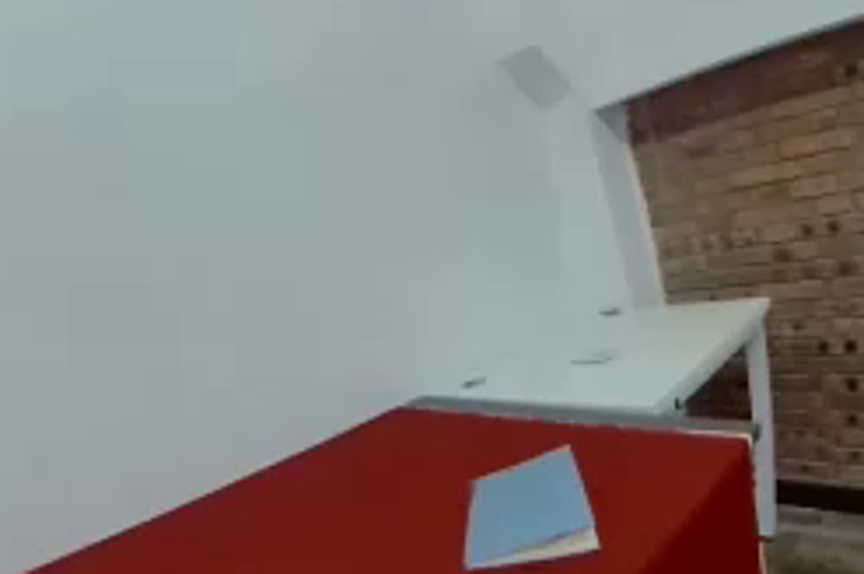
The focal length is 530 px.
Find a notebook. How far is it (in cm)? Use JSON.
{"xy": [533, 509], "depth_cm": 61.7}
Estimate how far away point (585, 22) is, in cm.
147.7
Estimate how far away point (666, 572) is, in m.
0.50
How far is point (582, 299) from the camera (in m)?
1.73
